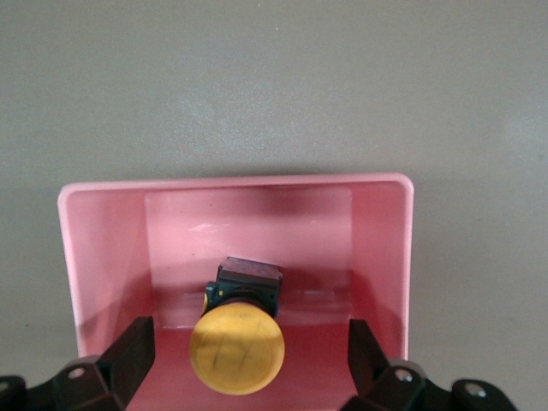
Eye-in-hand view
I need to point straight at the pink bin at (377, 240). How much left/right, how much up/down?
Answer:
6.3 centimeters to the right, 4.2 centimeters up
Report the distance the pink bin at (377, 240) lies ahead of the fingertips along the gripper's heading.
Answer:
1.0 centimeters
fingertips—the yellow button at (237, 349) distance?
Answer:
3.5 centimeters
